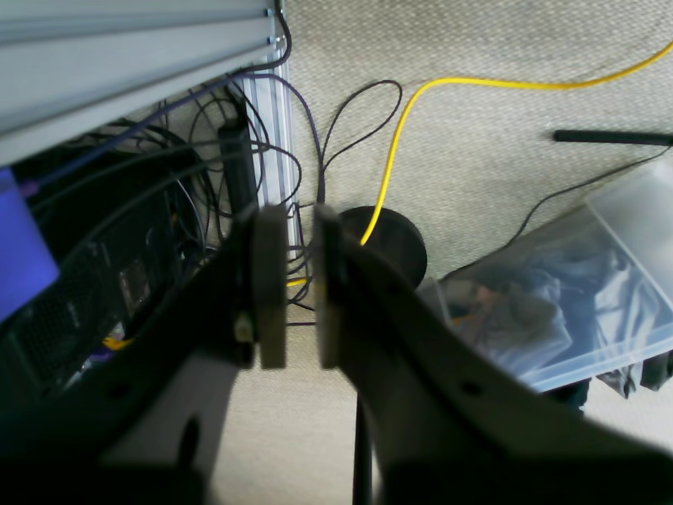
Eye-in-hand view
### what depth is the dark computer case at x=85, y=295 at
About 44.4 cm

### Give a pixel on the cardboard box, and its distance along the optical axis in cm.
Not visible

### Find the distance between the carpet at x=478, y=64 and the camera.
About 58.7 cm

### What's the camera depth reading for the round black disc?
About 72.1 cm

